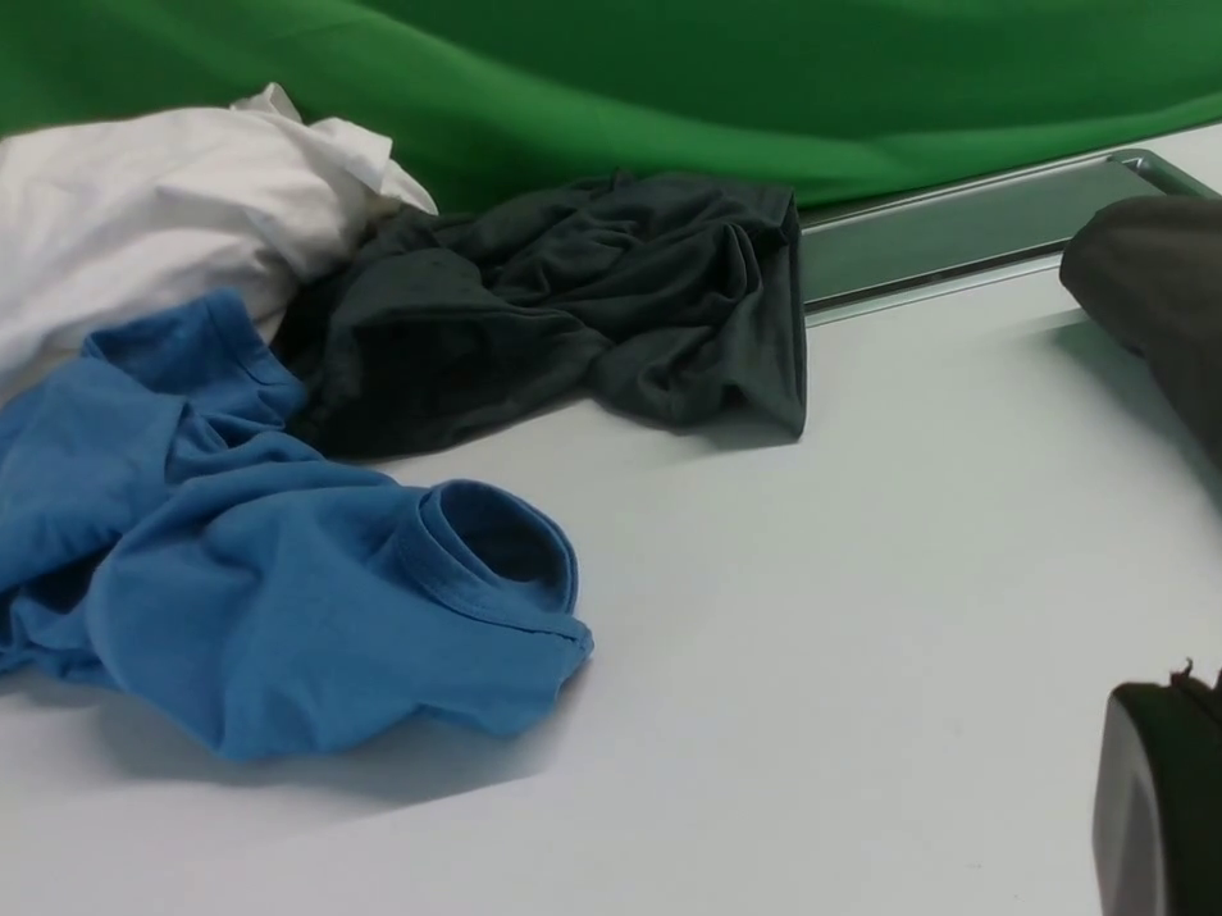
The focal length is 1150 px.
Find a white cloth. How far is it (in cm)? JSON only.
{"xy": [119, 218], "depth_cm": 47.1}
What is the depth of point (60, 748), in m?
0.38
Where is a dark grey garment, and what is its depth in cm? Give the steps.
Pixel: (552, 315)
Endpoints: (282, 328), (802, 301)
Size in pixels = √((802 - 282)² + (328 - 301)²) = 521 px
True size ≈ 23.9 cm
Depth = focal length · true size / size in pixels = 1150 · 23.9 / 521 = 52.8 cm
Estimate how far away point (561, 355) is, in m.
0.51
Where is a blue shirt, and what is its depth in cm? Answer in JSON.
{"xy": [258, 564], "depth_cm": 36.3}
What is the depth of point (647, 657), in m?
0.37
